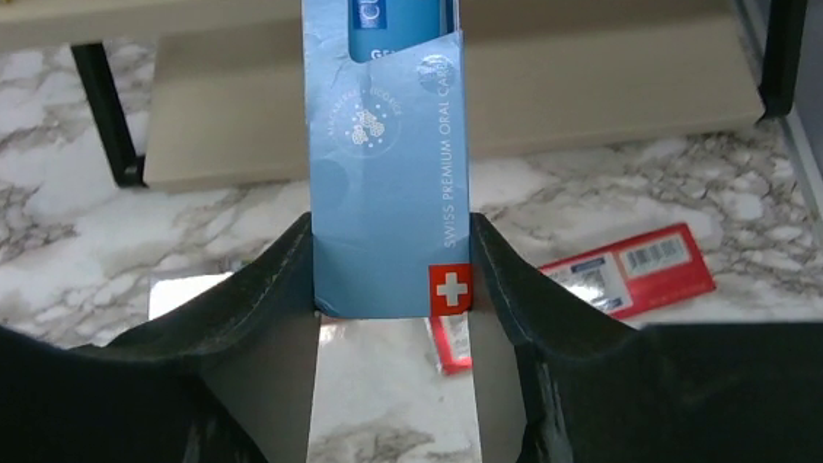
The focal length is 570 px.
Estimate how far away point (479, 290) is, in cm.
10.6
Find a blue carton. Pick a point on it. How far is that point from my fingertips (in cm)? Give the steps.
Where the fingertips would meet: at (395, 225), depth ≈ 14.9 cm
Blue carton: at (380, 22), depth ≈ 13.7 cm
Forward = object depth - fingertip depth = 13.7 - 14.9 = -1.2 cm
Right of the fingertips ≈ -0.3 cm
Down from the fingertips ≈ -5.0 cm
Straight-line distance = √(forward² + right² + down²) = √((-1.2)² + (-0.3)² + (-5.0)²) = 5.2 cm
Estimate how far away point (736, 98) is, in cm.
42.6
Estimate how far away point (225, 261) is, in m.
0.429
